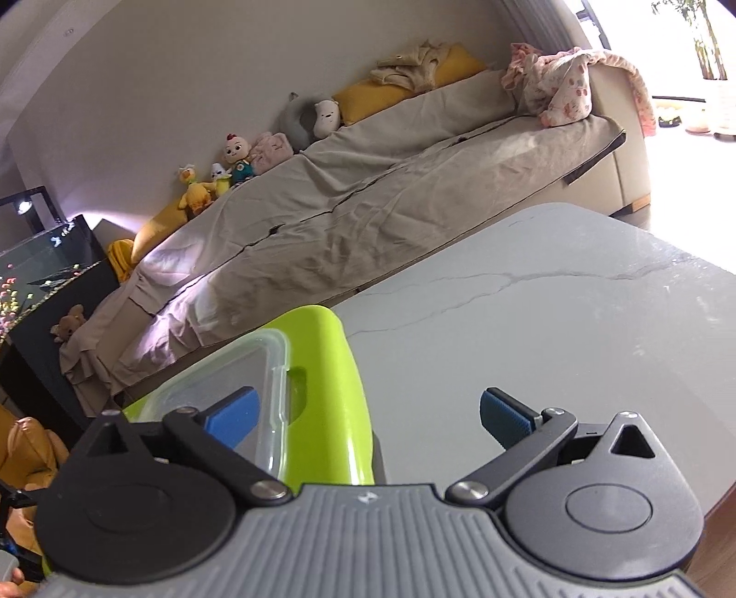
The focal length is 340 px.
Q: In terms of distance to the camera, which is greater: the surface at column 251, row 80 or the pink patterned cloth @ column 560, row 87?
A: the surface at column 251, row 80
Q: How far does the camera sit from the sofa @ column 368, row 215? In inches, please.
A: 39.9 inches
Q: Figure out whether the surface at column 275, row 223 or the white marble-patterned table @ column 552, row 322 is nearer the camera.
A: the white marble-patterned table @ column 552, row 322
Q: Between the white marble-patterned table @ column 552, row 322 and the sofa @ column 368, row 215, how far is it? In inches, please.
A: 29.8 inches
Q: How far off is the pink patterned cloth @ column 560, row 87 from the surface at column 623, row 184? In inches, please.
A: 17.1 inches
